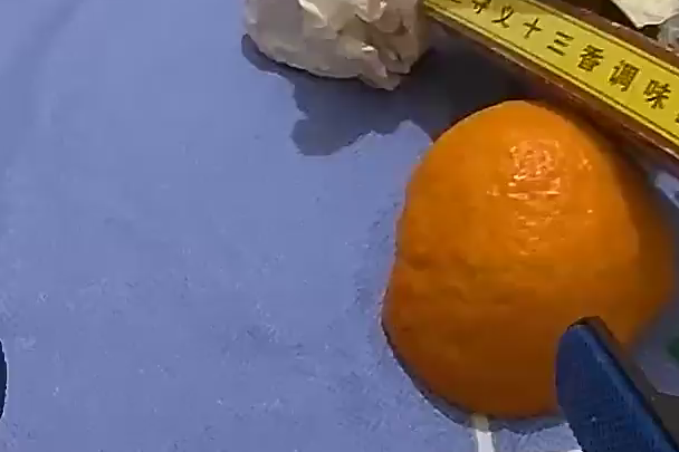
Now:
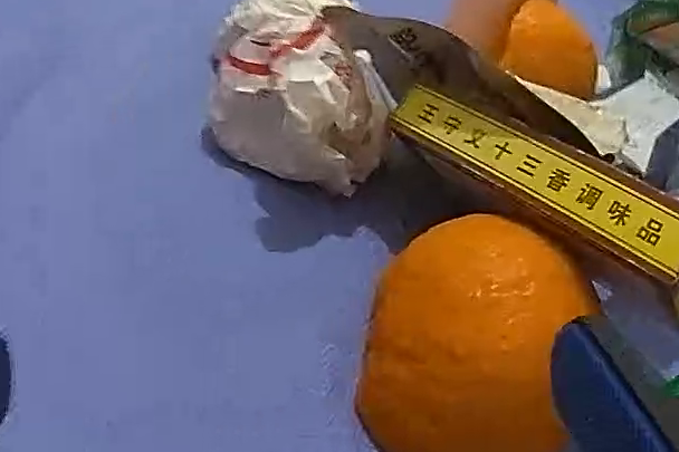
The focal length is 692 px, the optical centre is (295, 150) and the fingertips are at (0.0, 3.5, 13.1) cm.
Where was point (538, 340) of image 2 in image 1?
[565, 253]
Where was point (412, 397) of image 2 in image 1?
[433, 310]
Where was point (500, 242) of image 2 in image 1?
[527, 135]
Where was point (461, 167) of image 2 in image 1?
[492, 50]
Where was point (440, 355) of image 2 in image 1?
[456, 265]
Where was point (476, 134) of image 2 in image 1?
[505, 13]
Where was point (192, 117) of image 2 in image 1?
[233, 24]
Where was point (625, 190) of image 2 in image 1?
[665, 67]
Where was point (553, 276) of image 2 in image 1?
[583, 172]
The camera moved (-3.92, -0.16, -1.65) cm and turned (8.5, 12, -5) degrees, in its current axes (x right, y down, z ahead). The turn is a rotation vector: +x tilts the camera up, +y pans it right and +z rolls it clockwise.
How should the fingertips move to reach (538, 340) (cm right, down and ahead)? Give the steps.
In image 1: (565, 253)
Lens distortion: large, but it has little effect on this depth
Without the rotation = (565, 253) rotated by (-8.5, -12, 5) degrees = (401, 369)
Disparity in x = 401 - 538 = -137 px
Pixels from centre = 401 - 295 = 106 px
Depth = (focal length × move right - pixels from centre × move ahead) / disparity = (692 × (-3.92) - 106 × (-1.65)) / (-137) = (-2712.64 - (-174.9)) / (-137) = -2537.74 / (-137) = 18.5 cm
Right of the camera ≈ 7.0 cm
Down from the camera ≈ 5.5 cm
Offset = (right, down, depth) - fingertips = (7.0, 5.5, 18.5) - (0.0, 3.5, 13.1) = (7.0, 2.0, 5.4) cm
Would closing now pinch that exact spot? no
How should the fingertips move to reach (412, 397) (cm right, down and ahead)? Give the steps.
In image 1: (433, 310)
Lens distortion: large, but it has little effect on this depth
Without the rotation = (433, 310) rotated by (-8.5, -12, 5) degrees = (270, 425)
Disparity in x = 270 - 412 = -142 px
Pixels from centre = 270 - 295 = -25 px
Depth = (focal length × move right - pixels from centre × move ahead) / disparity = (692 × (-3.92) - (-25) × (-1.65)) / (-142) = (-2712.64 - 41.25) / (-142) = -2753.89 / (-142) = 19.4 cm
Right of the camera ≈ 3.5 cm
Down from the camera ≈ 7.4 cm
Offset = (right, down, depth) - fingertips = (3.5, 7.4, 19.4) - (0.0, 3.5, 13.1) = (3.5, 3.9, 6.3) cm
Would closing now pinch that exact spot? no
